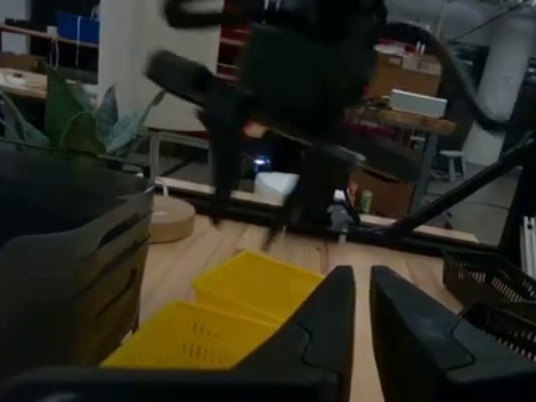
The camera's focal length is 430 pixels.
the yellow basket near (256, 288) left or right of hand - Left
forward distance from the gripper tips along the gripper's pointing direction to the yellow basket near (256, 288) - 32.9 centimeters
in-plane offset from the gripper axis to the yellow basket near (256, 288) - Left 9.3 centimeters; down 18.7 centimeters
